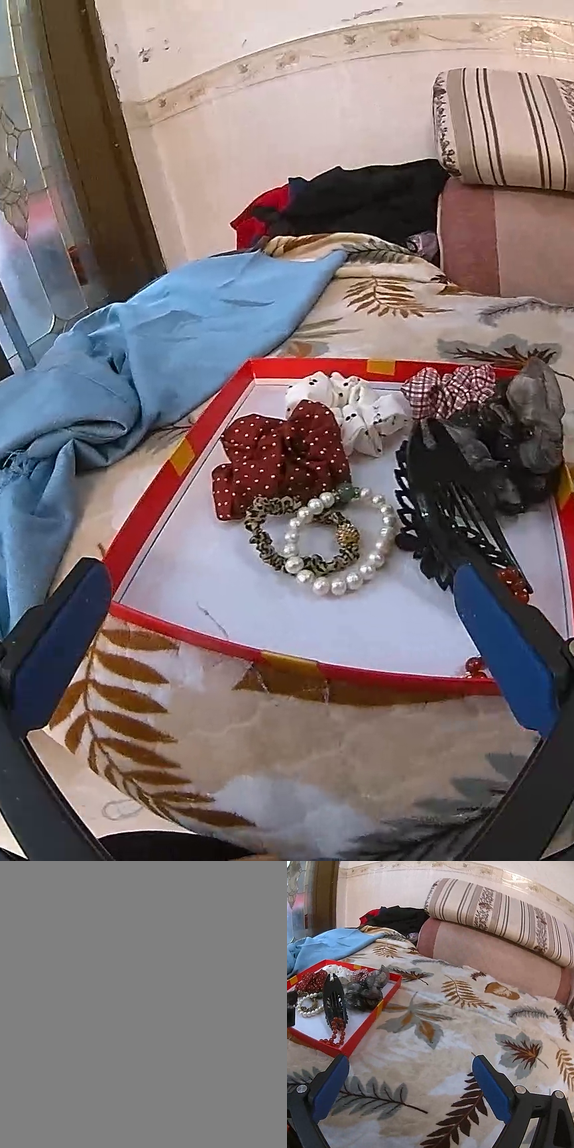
Relative to the camera, point x=303, y=975 sits at a depth of 291 millimetres.
The straight-line distance between the striped pillow at x=498, y=916 and point x=469, y=1114 is 675 millimetres.
Of the two, the striped pillow at x=498, y=916 and point x=516, y=1045, the farther is the striped pillow at x=498, y=916.
The distance between the lens and point x=300, y=937 is 792 millimetres.
In camera coordinates, the leaf-patterned blanket at x=439, y=1039 has a depth of 283 millimetres.
The picture puts the pink bolster at x=485, y=957 at a depth of 634 millimetres.
